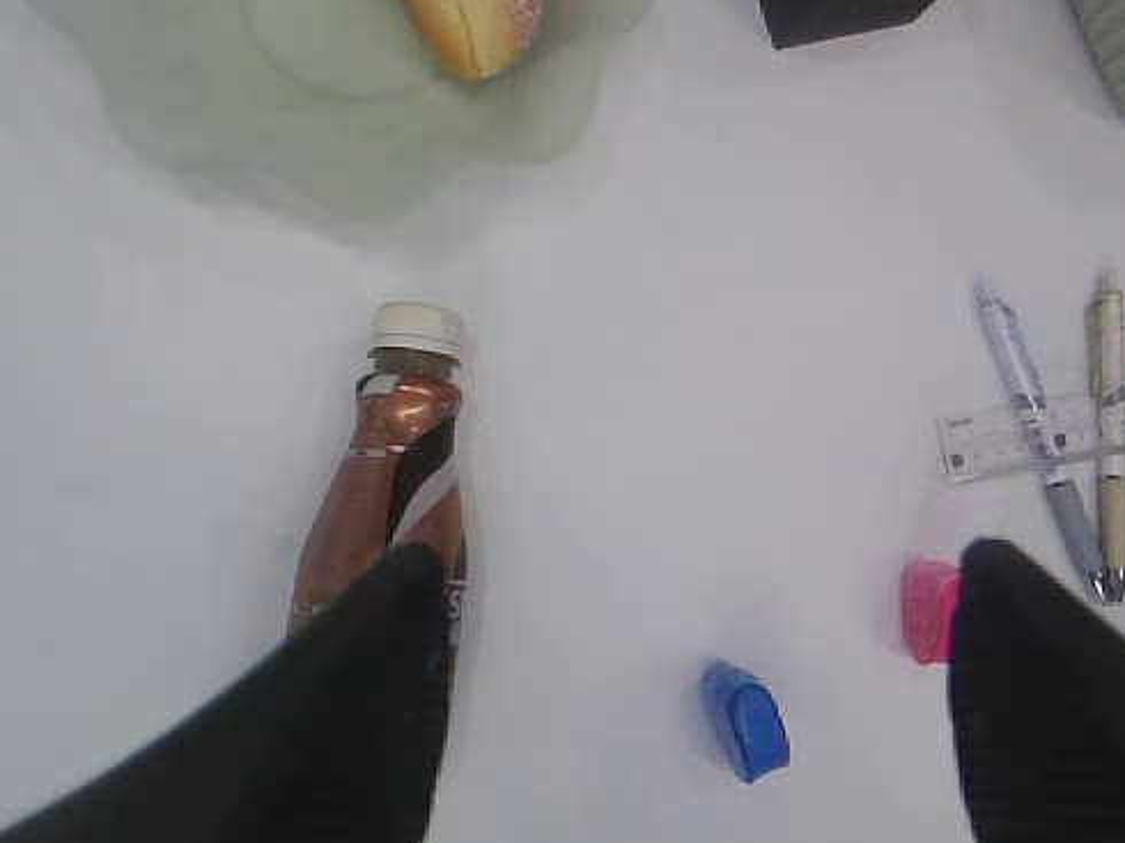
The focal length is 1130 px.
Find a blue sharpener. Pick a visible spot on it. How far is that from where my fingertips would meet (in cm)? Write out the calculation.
Where the fingertips would meet: at (702, 623), depth: about 12.0 cm
Blue sharpener: at (742, 713), depth: about 41.1 cm
Ahead = object depth - fingertip depth = 41.1 - 12.0 = 29.1 cm
Right of the fingertips: about 2.0 cm
Down from the fingertips: about 10.9 cm
Total distance = sqrt(ahead^2 + right^2 + down^2) = sqrt(29.1^2 + 2.0^2 + 10.9^2) = 31.1 cm
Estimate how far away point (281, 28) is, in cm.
44.9
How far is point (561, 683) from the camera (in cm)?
43.3
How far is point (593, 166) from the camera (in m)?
0.47
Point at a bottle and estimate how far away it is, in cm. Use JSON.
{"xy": [391, 495], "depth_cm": 38.2}
